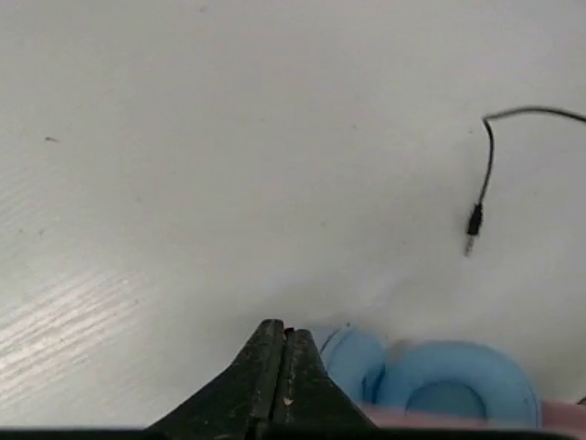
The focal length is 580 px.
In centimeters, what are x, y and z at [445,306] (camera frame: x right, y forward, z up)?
(9.7, 36.4, -5.5)

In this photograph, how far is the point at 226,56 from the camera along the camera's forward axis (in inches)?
14.12

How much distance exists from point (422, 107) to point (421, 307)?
0.131m

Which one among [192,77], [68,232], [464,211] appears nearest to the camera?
[68,232]

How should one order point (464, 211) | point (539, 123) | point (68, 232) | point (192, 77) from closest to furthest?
point (68, 232) → point (192, 77) → point (464, 211) → point (539, 123)

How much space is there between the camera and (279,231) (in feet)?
1.142

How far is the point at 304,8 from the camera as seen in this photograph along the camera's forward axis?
1.234ft

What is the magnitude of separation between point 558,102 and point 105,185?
309 mm

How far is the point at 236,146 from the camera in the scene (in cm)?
35.1

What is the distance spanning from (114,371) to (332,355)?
122 millimetres

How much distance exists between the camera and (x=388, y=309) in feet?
1.165

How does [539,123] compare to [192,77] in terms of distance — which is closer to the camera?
[192,77]

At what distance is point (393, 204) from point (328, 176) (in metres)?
0.045

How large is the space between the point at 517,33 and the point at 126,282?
311 millimetres

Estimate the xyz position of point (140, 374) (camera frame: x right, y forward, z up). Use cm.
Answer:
(-8.4, 31.6, -8.5)

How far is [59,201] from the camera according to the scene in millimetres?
322

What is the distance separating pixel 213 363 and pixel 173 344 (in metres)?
0.025

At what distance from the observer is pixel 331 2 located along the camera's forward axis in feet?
1.251

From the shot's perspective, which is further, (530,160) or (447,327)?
(530,160)

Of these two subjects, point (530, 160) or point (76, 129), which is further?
point (530, 160)

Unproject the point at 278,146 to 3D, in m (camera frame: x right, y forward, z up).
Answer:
(-0.009, 0.357, 0.043)

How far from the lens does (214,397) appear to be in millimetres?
93

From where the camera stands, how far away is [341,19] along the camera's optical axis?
38.1 centimetres
